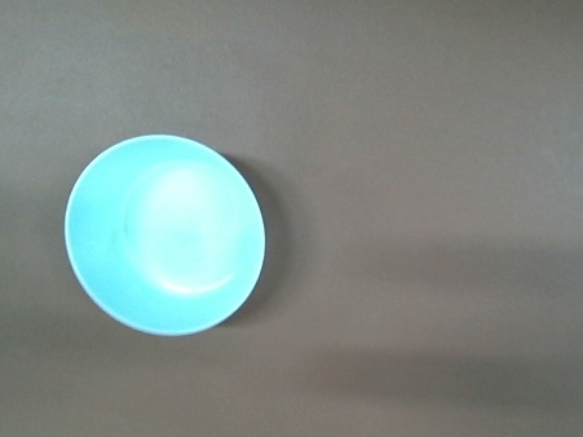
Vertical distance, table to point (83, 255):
3.7 cm
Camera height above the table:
33.9 cm
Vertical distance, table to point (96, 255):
2.9 cm
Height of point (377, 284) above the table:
0.0 cm
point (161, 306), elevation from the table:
1.7 cm
